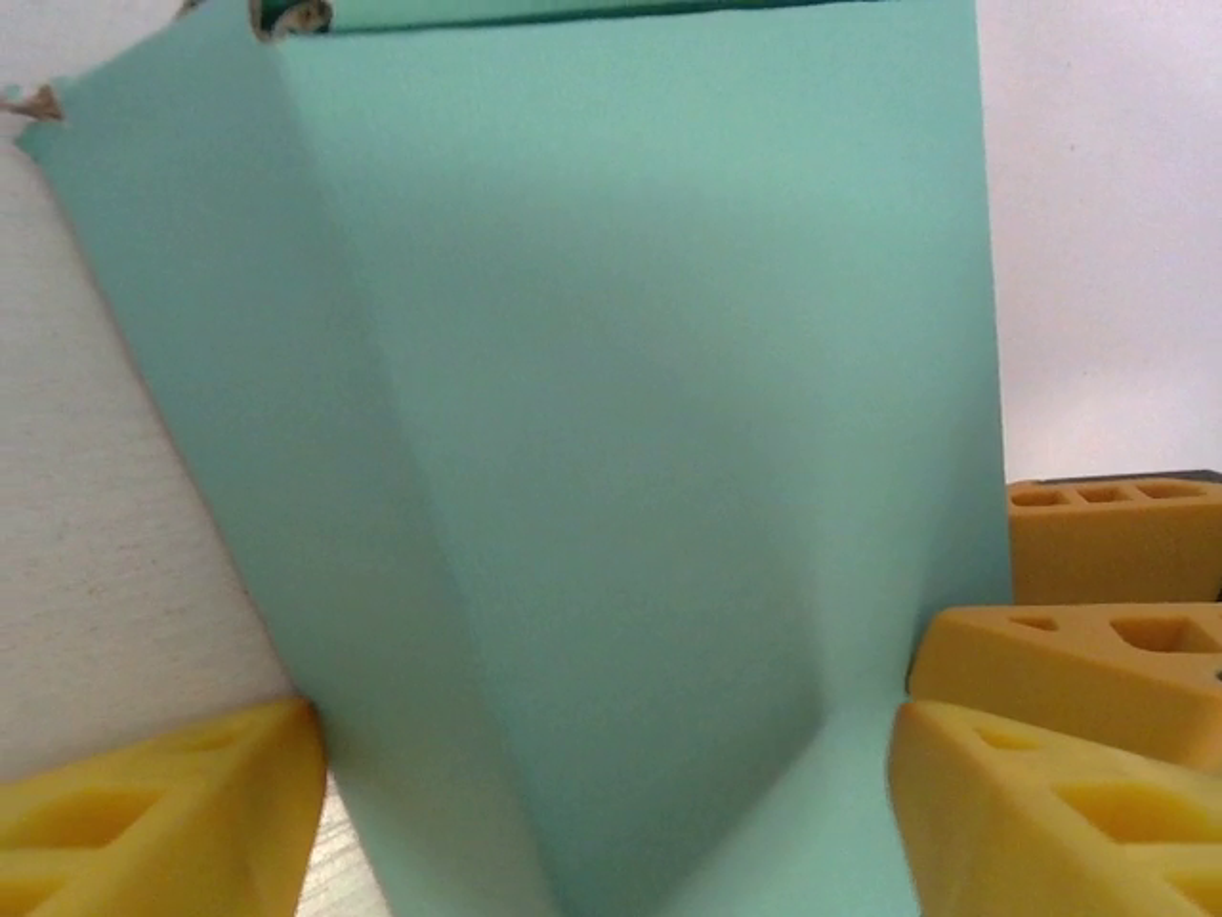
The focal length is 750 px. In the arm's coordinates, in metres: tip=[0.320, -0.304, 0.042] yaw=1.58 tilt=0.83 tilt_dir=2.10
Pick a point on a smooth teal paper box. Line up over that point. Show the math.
Smooth teal paper box: at (566, 352)
Spot straight below the gripper: (619, 736)
Gap right in the image ~ -0.020 m
Gap up in the image ~ 0.046 m
Image right, in the arm's axes = (cos(yaw), sin(yaw)) = (cos(1.58), sin(1.58)) = (-0.009, 1.000)
Image up, in the arm's axes = (-sin(yaw), cos(yaw)) = (-1.000, -0.009)
Move = gap right * image right + gap up * image up = -0.020 * (-0.009, 1.000) + 0.046 * (-1.000, -0.009) = (-0.046, -0.020) m
New position = tip + move = (0.320, -0.304) + (-0.046, -0.020) = (0.274, -0.324) m
Length of the move = sqrt((-0.046)**2 + (-0.020)**2) = 0.050 m
Lined up before the move (within 0.02 m)? 0.050 >= 0.02, so no
